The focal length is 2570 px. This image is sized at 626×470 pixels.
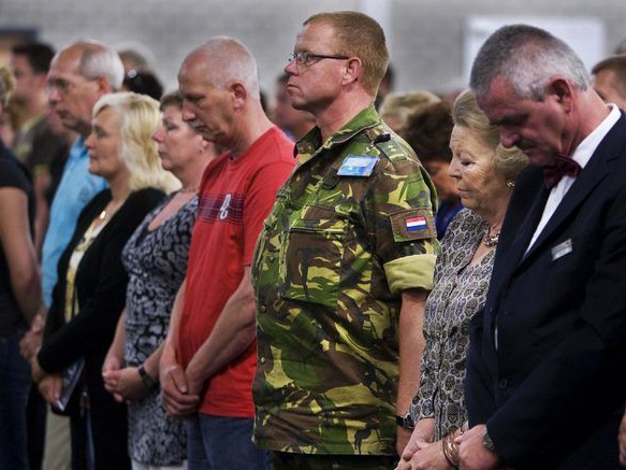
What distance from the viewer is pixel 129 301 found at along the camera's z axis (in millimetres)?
9649

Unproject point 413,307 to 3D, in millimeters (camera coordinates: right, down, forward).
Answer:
(281, 200, 7144)

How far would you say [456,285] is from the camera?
6.72m

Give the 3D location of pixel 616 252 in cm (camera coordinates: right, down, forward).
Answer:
(65, 4, 548)

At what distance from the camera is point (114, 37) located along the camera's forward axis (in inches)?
1024

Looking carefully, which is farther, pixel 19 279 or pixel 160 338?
pixel 19 279

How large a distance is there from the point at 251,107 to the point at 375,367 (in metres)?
1.74

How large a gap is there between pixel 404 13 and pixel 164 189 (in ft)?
55.1

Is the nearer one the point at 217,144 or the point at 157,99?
the point at 217,144

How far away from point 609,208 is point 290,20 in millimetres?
21053

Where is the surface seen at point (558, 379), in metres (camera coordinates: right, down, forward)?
(0.53, 0.31, 5.51)

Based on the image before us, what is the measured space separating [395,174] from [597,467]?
1.80m

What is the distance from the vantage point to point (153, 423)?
9.40 meters

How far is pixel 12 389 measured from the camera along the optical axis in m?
11.6

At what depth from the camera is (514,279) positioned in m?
5.85

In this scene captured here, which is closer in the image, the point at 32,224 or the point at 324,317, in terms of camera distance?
the point at 324,317

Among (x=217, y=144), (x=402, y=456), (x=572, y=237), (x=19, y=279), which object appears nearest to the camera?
(x=572, y=237)

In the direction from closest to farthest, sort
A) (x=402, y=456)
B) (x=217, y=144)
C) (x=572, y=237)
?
(x=572, y=237) → (x=402, y=456) → (x=217, y=144)

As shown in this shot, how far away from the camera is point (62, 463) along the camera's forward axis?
1085 centimetres

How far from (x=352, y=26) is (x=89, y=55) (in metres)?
4.26

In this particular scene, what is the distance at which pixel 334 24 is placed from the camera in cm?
761

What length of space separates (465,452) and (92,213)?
5.00 metres

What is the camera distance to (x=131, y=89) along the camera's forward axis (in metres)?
12.5
